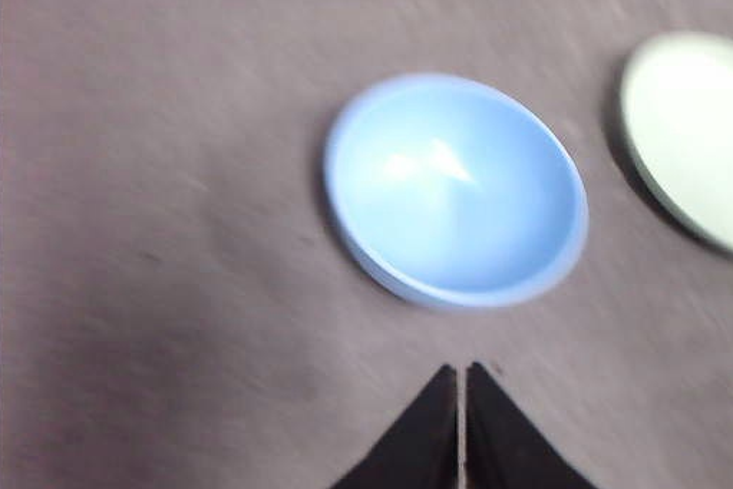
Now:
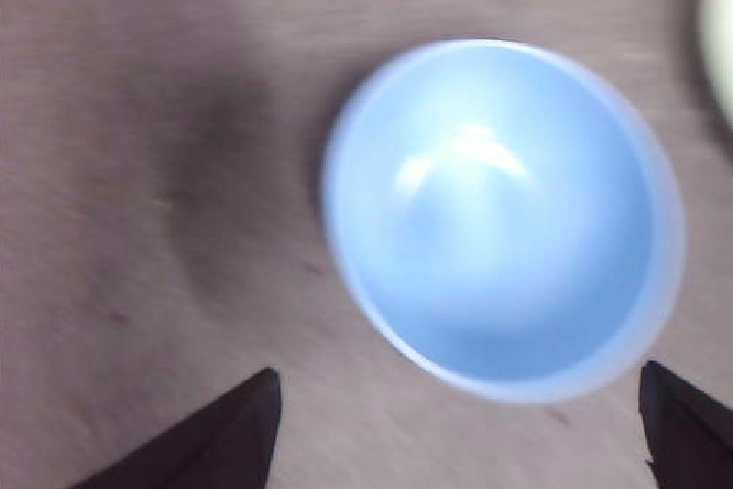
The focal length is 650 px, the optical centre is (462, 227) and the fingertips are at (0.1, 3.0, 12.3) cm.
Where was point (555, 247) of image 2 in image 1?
[499, 236]
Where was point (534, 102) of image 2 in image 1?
[489, 132]
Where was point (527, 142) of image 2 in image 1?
[479, 165]
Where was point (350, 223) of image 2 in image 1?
[342, 186]
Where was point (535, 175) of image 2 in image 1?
[484, 187]
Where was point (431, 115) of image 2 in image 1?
[412, 131]
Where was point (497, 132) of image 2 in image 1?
[459, 153]
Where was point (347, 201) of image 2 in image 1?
[346, 167]
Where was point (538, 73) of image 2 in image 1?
[496, 111]
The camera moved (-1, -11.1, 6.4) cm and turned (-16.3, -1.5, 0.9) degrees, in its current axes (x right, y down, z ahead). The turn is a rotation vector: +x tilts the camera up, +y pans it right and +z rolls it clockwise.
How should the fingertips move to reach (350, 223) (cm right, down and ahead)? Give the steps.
Match in image 1: (342, 186)
Lens distortion: small
Without the rotation = (342, 186) rotated by (16.3, 1.5, -0.9) degrees = (351, -6)
Parallax in y = -6 - 223 = -229 px
Pixels from centre = -6 - 227 = -233 px
Depth = (focal length · move down - pixels from centre · move ahead) / parallax = (650 · (-11.1) - (-233) · 6.4) / (-229) = (-7215 - (-1491.2)) / (-229) = -5723.8 / (-229) = 25.0 cm
Right of the camera = (x - centre x) · depth / focal length = (350 - 462) · 25.0 / 650 = -4.3 cm
Down from the camera = (y - centre y) · depth / focal length = (223 - 227) · 25.0 / 650 = -0.2 cm
From the fingertips = (right, down, depth) - fingertips = (-4.3, -0.2, 25.0) - (0.1, 3.0, 12.3) = (-4.4, -3.2, 12.7) cm
Between the fingers? no
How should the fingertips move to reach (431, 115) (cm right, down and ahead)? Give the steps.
Match in image 1: (412, 131)
Lens distortion: small
Without the rotation = (412, 131) rotated by (16.3, 1.5, -0.9) degrees = (422, -71)
Parallax in y = -71 - 115 = -186 px
Pixels from centre = -71 - 227 = -298 px
Depth = (focal length · move down - pixels from centre · move ahead) / parallax = (650 · (-11.1) - (-298) · 6.4) / (-186) = (-7215 - (-1907.2)) / (-186) = -5307.8 / (-186) = 28.5 cm
Right of the camera = (x - centre x) · depth / focal length = (431 - 462) · 28.5 / 650 = -1.4 cm
Down from the camera = (y - centre y) · depth / focal length = (115 - 227) · 28.5 / 650 = -4.9 cm
From the fingertips = (right, down, depth) - fingertips = (-1.4, -4.9, 28.5) - (0.1, 3.0, 12.3) = (-1.5, -7.9, 16.2) cm
Between the fingers? no
